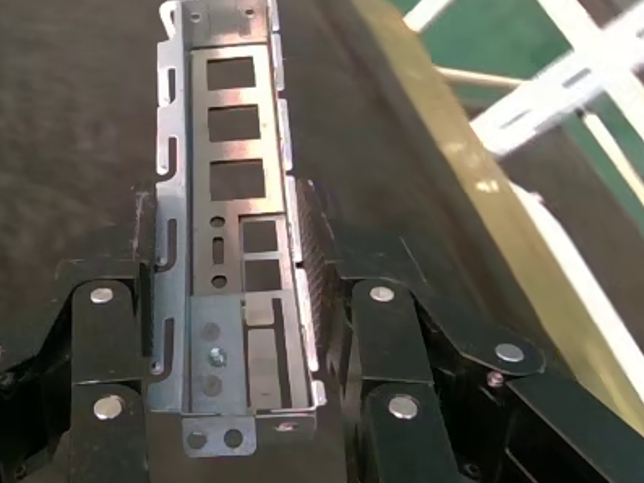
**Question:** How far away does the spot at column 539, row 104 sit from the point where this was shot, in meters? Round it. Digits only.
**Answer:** 0.52

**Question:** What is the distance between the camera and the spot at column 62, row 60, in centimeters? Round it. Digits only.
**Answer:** 24

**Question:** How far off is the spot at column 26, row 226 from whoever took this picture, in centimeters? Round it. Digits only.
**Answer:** 20

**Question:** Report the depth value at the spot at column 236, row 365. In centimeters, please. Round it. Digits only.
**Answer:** 14

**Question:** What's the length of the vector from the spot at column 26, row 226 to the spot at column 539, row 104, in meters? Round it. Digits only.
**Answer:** 0.41

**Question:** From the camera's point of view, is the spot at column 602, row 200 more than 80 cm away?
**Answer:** yes

